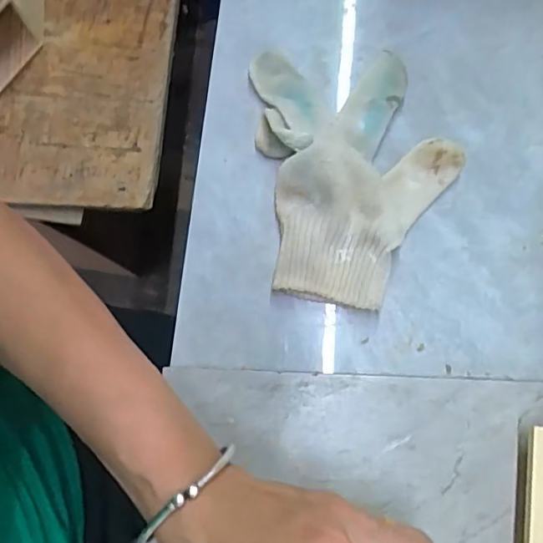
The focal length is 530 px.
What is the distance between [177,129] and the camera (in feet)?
3.477

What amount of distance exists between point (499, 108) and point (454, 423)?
0.202m

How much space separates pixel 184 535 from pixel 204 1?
1.054 metres

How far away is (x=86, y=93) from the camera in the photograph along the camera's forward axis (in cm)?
63.3

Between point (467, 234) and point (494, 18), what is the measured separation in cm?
15.4

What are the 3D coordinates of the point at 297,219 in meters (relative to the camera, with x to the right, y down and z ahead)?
(0.016, -0.032, 0.328)

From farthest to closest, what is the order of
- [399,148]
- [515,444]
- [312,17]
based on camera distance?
[312,17]
[399,148]
[515,444]

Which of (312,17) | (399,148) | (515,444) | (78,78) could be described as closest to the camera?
(515,444)

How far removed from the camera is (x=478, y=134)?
343 mm

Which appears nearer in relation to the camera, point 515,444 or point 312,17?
point 515,444

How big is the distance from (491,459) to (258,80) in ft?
0.892

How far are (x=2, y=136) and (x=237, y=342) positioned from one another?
465mm

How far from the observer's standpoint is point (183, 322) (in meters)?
0.327

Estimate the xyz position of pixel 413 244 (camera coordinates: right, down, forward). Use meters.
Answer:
(0.086, -0.017, 0.322)

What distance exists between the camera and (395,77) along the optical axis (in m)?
0.334

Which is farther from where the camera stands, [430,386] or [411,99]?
[411,99]

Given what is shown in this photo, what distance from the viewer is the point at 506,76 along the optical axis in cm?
34.6

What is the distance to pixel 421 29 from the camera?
0.352 metres

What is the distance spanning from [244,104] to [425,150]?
125mm

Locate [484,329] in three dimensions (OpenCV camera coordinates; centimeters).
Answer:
(12.9, 3.5, 31.8)

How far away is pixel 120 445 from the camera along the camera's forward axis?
0.758 ft

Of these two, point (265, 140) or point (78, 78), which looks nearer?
point (265, 140)

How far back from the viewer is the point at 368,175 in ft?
1.027
